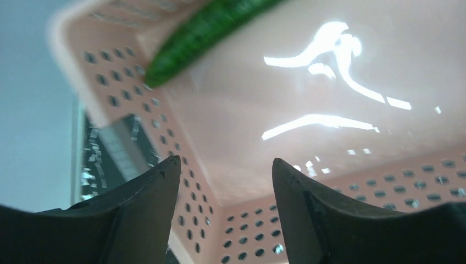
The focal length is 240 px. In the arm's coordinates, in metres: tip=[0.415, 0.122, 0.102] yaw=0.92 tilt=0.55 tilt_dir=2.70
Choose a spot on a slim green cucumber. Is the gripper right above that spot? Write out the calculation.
Slim green cucumber: pixel (223, 15)
Going straight down, the gripper lands at: (236, 125)
Offset right in the image: about -0.008 m
Offset up in the image: about 0.091 m
Image right, in the arm's axes = (cos(yaw), sin(yaw)) = (cos(0.92), sin(0.92)) = (0.606, 0.796)
Image up, in the arm's axes = (-sin(yaw), cos(yaw)) = (-0.796, 0.606)
Move = offset right * image right + offset up * image up = -0.008 * (0.606, 0.796) + 0.091 * (-0.796, 0.606) = (-0.077, 0.049) m
Goal = tip + move = (0.415, 0.122) + (-0.077, 0.049) = (0.338, 0.171) m
Length of the move = sqrt((-0.077)^2 + 0.049^2) = 0.091 m
Lined up (within 0.02 m)? 0.091 >= 0.02, so no
